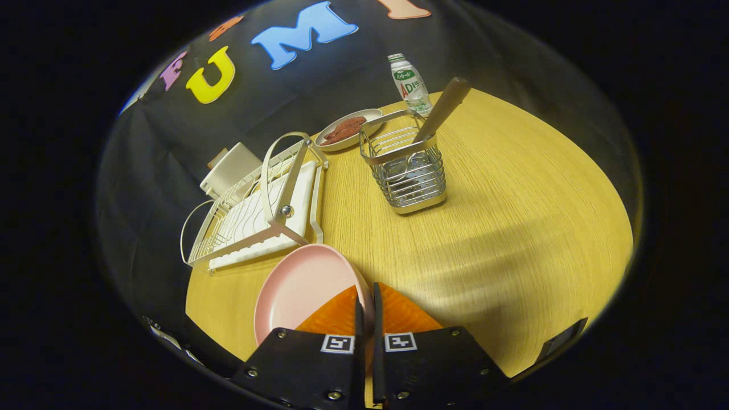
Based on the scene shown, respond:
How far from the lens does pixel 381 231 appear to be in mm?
212

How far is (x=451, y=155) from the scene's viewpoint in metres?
0.243

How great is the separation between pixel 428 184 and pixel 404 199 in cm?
3.2

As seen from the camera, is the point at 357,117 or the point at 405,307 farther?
the point at 357,117

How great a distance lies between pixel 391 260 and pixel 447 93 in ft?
0.560

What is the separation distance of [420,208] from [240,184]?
0.471 meters

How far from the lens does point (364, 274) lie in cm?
18.4

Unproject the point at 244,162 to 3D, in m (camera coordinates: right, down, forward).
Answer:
(-0.417, -0.192, 0.496)

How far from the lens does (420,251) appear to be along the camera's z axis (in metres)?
0.174

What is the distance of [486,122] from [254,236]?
0.434m

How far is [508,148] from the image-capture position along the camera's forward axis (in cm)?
20.2

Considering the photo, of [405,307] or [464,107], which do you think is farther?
[464,107]

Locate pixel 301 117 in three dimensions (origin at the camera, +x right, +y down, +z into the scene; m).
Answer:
(-0.245, -0.391, 0.557)

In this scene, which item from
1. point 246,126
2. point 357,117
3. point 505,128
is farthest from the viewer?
point 246,126

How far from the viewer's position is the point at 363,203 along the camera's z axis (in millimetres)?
256

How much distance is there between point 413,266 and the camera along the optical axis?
16.7cm

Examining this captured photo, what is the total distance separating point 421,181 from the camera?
18.2cm

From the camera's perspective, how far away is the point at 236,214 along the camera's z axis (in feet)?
1.363

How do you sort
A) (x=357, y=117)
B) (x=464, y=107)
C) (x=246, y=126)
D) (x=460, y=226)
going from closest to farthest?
(x=460, y=226)
(x=464, y=107)
(x=357, y=117)
(x=246, y=126)

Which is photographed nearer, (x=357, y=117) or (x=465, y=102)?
(x=465, y=102)

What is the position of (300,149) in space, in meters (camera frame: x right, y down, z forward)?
(-0.123, -0.128, 0.298)

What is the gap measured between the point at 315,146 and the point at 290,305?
338mm

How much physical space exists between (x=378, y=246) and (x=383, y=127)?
33.6cm
